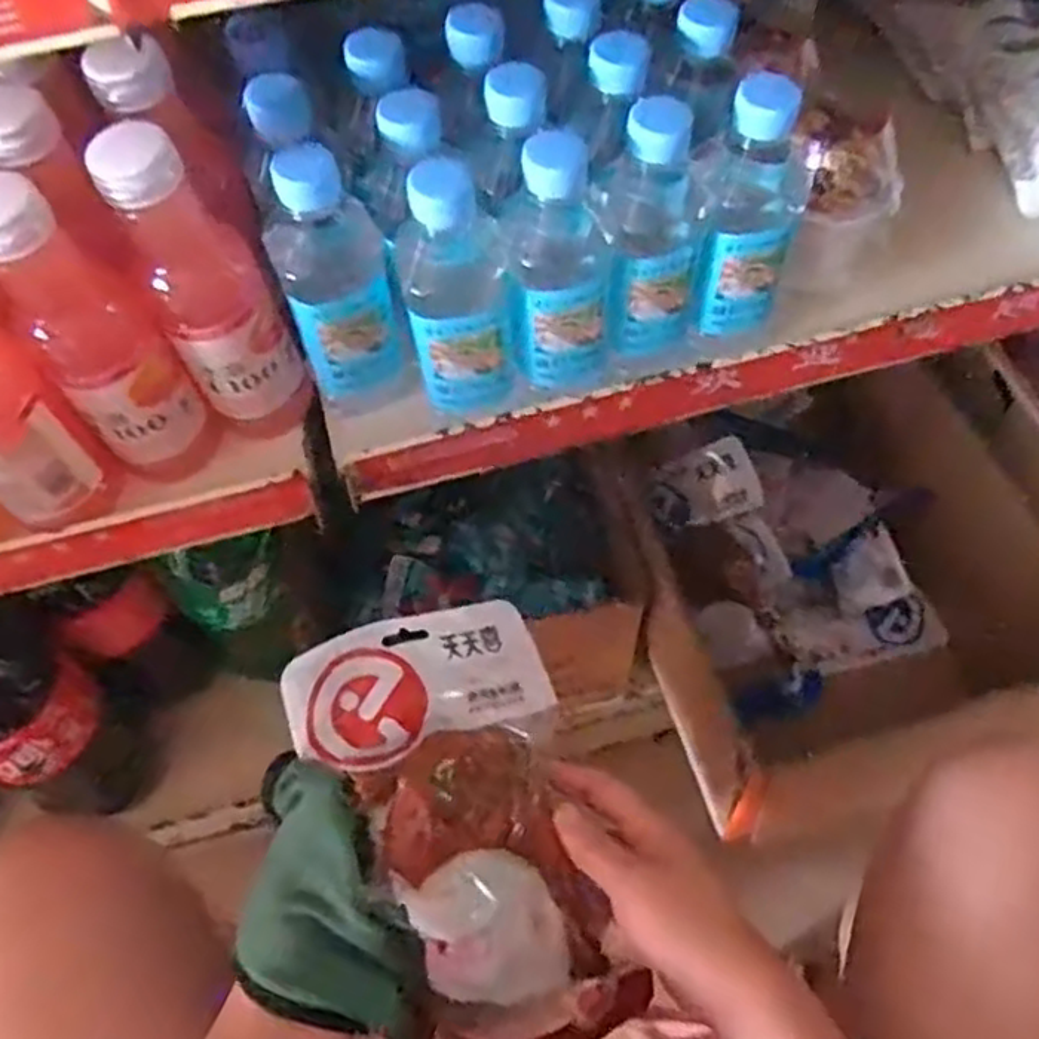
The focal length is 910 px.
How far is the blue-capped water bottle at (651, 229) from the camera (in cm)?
50.8
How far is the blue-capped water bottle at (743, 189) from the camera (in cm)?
51.3
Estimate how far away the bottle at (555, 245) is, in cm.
49.7
